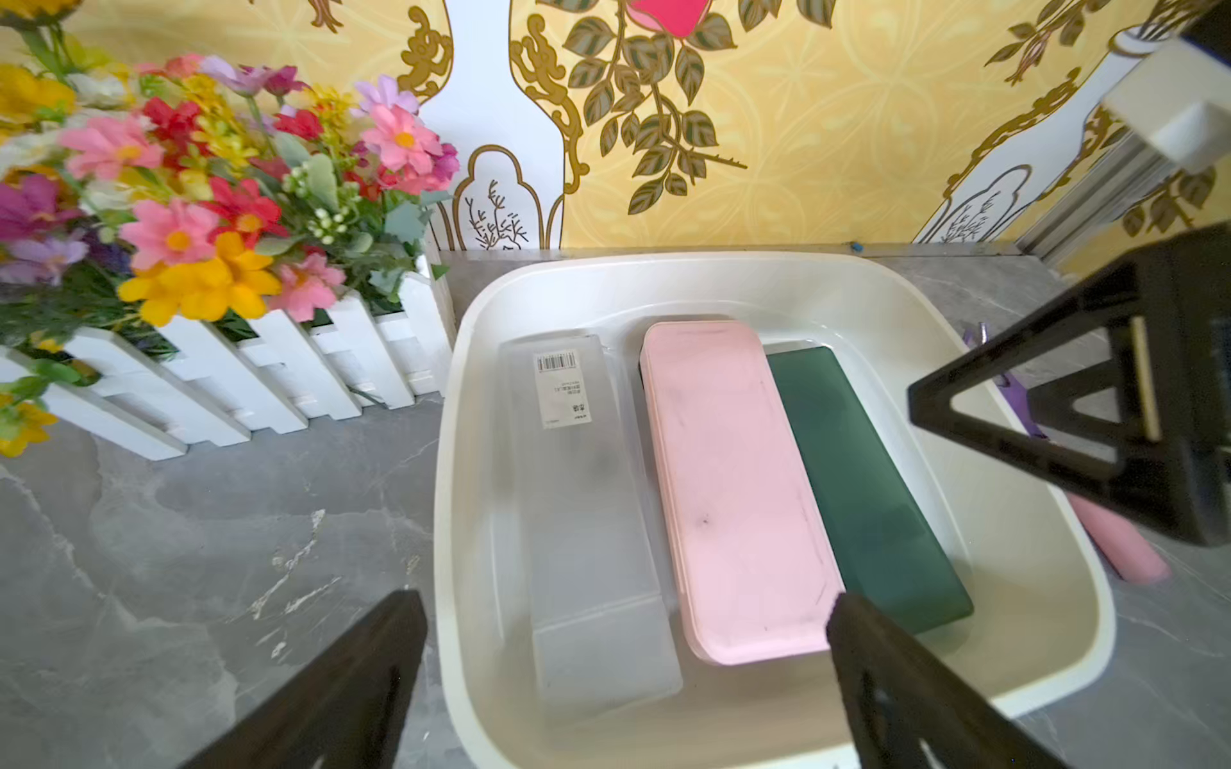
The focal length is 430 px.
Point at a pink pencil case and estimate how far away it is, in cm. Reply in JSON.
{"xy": [758, 580], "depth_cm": 23.2}
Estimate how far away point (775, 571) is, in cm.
23.6
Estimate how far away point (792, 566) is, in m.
0.237
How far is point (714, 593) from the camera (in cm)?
22.8
